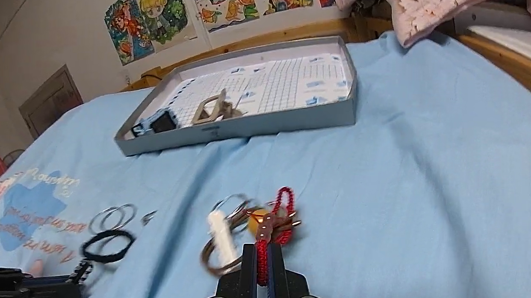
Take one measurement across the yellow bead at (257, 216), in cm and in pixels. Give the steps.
Physical size: about 1.5 cm
Edges: (249, 230), (262, 208)
Size in pixels = sqrt((262 - 249)^2 + (230 - 208)^2) = 26 px
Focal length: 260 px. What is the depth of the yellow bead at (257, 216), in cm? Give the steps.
Distance from the camera = focal length * physical size / size in pixels = 260 * 1.5 / 26 = 15.0 cm
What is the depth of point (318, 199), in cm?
17.2
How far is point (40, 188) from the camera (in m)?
0.352
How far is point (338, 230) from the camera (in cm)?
14.4
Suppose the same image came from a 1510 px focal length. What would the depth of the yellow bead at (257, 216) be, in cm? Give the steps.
Distance from the camera = focal length * physical size / size in pixels = 1510 * 1.5 / 26 = 87.1 cm
